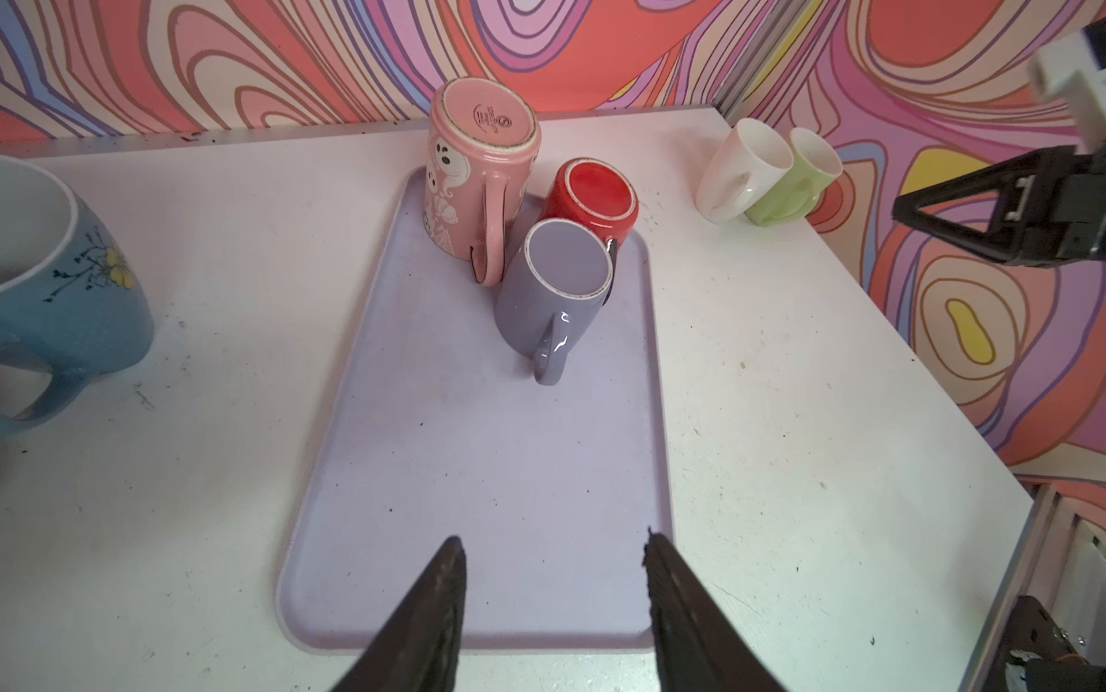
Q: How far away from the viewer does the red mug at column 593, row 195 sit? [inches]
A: 13.5
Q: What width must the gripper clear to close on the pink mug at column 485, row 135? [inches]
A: 3.1
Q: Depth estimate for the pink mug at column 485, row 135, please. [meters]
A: 0.289
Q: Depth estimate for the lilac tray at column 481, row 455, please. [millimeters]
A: 299
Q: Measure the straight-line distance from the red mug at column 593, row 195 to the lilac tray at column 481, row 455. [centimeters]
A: 22.7
